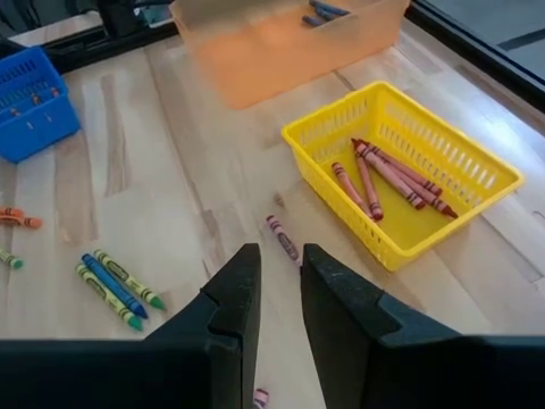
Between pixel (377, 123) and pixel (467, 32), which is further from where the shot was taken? Pixel (467, 32).
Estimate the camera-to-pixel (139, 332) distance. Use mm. 284 mm.
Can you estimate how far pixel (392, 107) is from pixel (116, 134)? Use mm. 310 mm.
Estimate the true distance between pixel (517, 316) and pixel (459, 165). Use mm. 118 mm.
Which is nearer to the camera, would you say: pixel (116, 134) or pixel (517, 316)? Pixel (517, 316).
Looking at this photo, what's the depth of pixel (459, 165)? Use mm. 305 mm.
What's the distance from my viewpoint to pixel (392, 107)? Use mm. 343 mm.
